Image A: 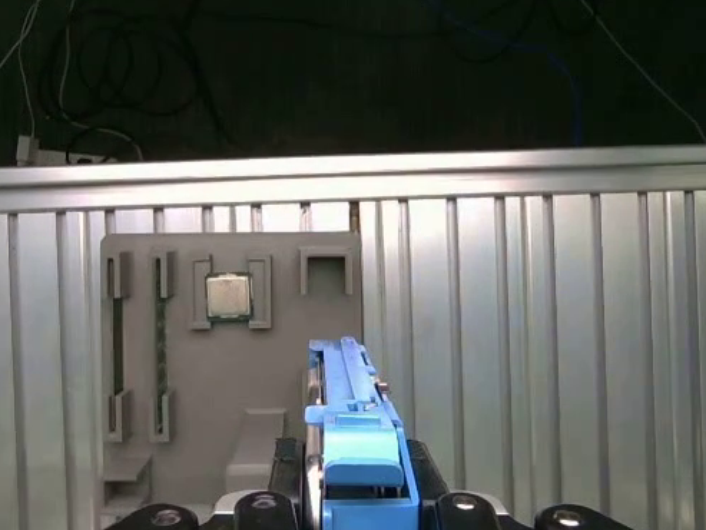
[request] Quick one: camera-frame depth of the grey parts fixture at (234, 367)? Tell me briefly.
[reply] Looks like 0.450 m.
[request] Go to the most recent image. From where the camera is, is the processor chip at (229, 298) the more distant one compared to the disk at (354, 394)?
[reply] Yes.
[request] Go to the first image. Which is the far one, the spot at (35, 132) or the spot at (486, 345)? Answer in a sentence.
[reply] The spot at (35, 132) is further away.
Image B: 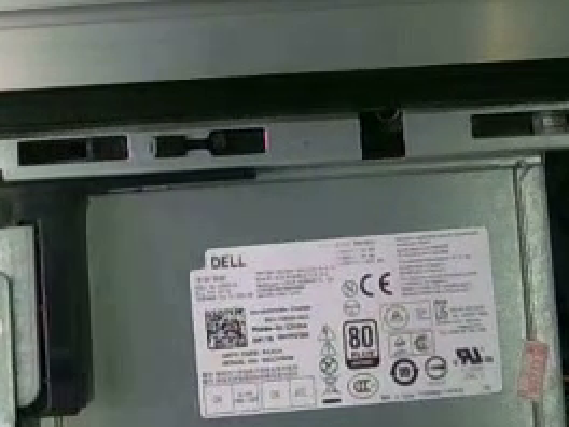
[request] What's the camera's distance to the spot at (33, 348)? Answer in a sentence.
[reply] That's 0.197 m.
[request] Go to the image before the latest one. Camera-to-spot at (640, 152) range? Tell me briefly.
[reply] Depth: 0.476 m.
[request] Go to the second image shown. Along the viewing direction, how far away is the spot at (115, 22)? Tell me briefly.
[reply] Looks like 0.376 m.
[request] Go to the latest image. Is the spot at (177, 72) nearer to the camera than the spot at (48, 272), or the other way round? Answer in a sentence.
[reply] The spot at (48, 272) is nearer.
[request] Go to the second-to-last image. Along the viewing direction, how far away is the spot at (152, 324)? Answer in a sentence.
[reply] That's 0.429 m.
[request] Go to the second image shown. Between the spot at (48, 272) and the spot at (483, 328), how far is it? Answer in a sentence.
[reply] It's about 0.111 m.
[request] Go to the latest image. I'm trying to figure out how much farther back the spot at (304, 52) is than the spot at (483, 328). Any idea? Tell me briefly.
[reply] Roughly 0.162 m.
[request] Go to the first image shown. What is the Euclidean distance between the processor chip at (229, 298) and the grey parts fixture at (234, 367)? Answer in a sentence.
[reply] I'd say 0.057 m.
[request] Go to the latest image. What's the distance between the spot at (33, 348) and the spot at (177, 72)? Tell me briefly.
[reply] Around 0.205 m, point to point.
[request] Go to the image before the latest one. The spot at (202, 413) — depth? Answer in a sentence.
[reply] The depth is 0.449 m.
